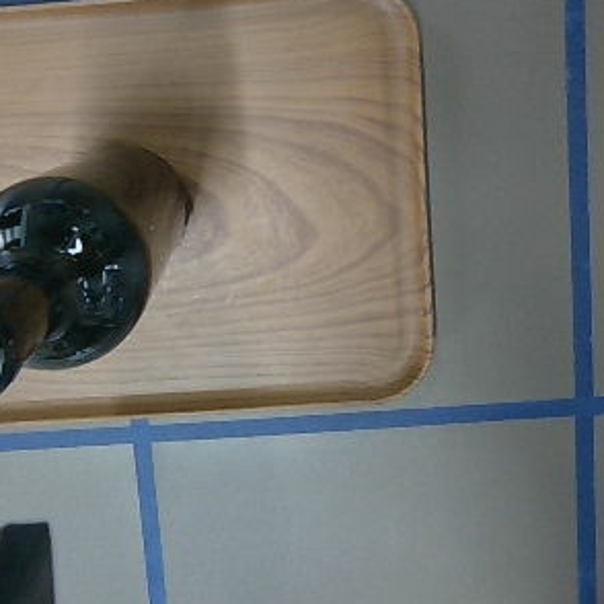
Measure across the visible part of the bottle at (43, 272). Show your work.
Actual span ≈ 7.0 cm
Opposite edges: (8, 189), (83, 363)
Span in the image = √((83 − 8)² + (363 − 189)²) = 189 px
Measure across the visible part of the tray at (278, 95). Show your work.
Actual span ≈ 22.5 cm
Opposite edges: (115, 0), (144, 414)
Span in the image = √((144 − 115)² + (414 − 0)²) = 415 px
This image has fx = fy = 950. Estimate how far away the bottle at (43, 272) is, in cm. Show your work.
Distance from the camera = focal length × actual span ÷ span in the image = 950 × 7.0 ÷ 189 = 35.2 cm
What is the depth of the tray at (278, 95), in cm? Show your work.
Distance from the camera = focal length × actual span ÷ span in the image = 950 × 22.5 ÷ 415 = 51.5 cm
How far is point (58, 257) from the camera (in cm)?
33.4
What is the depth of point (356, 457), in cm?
53.0
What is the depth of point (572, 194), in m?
0.500
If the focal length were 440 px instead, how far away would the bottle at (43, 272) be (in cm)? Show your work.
Distance from the camera = focal length × actual span ÷ span in the image = 440 × 7.0 ÷ 189 = 16.3 cm
